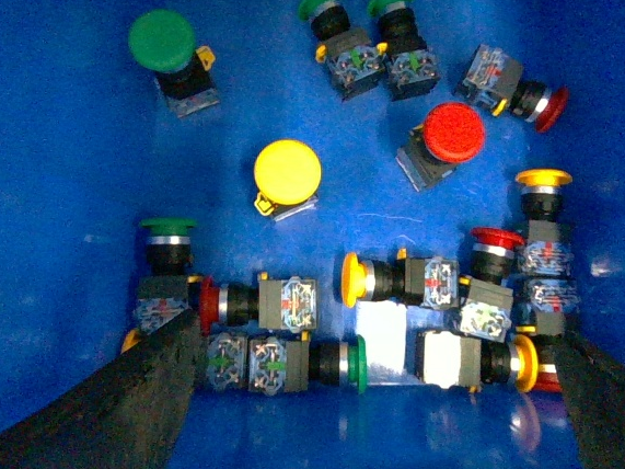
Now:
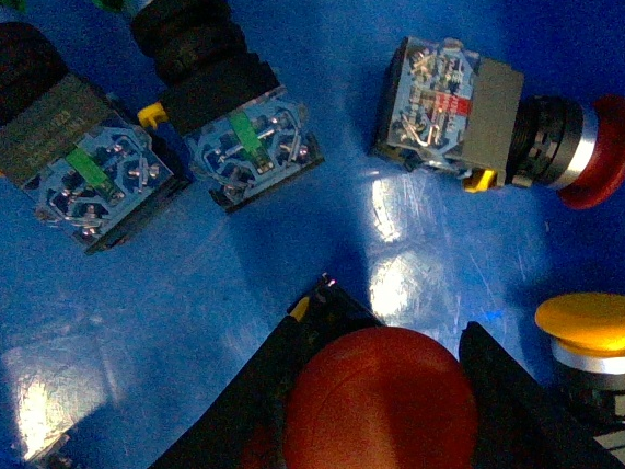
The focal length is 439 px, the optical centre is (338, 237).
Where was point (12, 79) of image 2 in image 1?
[338, 23]
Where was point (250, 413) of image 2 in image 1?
on the gripper
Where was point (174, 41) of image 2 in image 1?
[395, 24]
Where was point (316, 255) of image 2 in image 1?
hidden
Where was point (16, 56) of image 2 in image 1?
[341, 16]
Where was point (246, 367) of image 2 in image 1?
on the gripper
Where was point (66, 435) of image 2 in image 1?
hidden
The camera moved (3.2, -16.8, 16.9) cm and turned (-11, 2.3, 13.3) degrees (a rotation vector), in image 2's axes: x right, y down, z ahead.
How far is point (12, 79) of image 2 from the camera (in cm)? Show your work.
Match in image 1: (338, 23)
Lens distortion: small
Corrected for the turn = (338, 23) rotated by (11, -2.3, -13.3) degrees = (253, -85)
Shift in x = 253 - 12 = 241 px
Pixels from centre = 253 - 338 = -85 px
Depth = (focal length · move right - pixels from centre · move ahead) / shift = (439 · 3.2 - (-85) · 16.9) / 241 = (1404.8 - (-1436.5)) / 241 = 2841.3 / 241 = 11.8 cm
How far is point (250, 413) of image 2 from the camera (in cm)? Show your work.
Match in image 1: it moves with the camera, so can't triangulate
Estimated depth ≈ 6.8 cm
